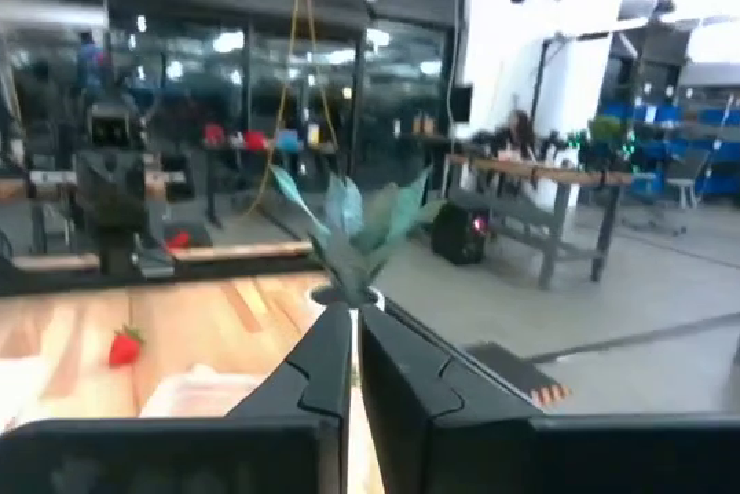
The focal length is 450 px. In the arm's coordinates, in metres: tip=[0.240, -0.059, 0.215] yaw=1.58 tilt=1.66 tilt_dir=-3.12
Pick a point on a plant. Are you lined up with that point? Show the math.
Plant: pixel (358, 235)
Where the gripper would land if it went straight down: below the image
Offset right in the image ≈ 0.034 m
Offset up in the image ≈ 0.384 m
Image right, in the arm's axes = (cos(yaw), sin(yaw)) = (cos(1.58), sin(1.58)) = (-0.009, 1.000)
Image up, in the arm's axes = (-sin(yaw), cos(yaw)) = (-1.000, -0.009)
Move = offset right · image right + offset up · image up = 0.034 · (-0.009, 1.000) + 0.384 · (-1.000, -0.009) = (-0.384, 0.031) m
New position = tip + move = (0.240, -0.059) + (-0.384, 0.031) = (-0.144, -0.028) m
Length of the move = √((-0.384)² + 0.031²) = 0.385 m
Lined up (within 0.02 m)? 0.385 ≥ 0.02, so no
